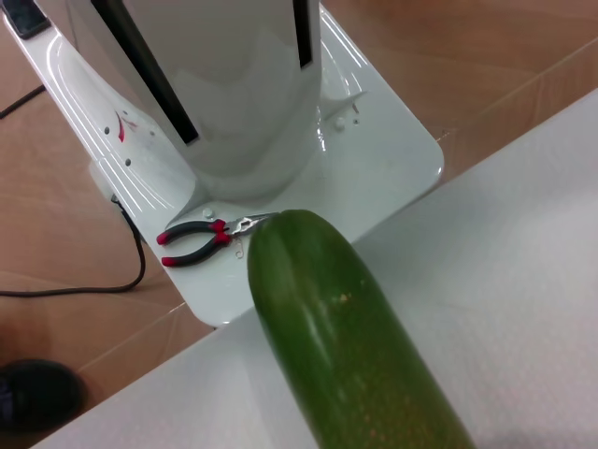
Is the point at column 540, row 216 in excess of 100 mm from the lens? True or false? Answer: True.
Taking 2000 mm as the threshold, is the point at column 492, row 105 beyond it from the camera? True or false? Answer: False.
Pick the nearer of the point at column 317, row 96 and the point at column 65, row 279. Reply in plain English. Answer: The point at column 317, row 96 is closest.
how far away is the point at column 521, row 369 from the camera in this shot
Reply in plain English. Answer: The depth is 233 mm.
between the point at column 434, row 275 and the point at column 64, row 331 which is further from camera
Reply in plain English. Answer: That's the point at column 64, row 331.
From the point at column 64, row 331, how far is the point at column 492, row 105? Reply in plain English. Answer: The distance is about 824 mm.
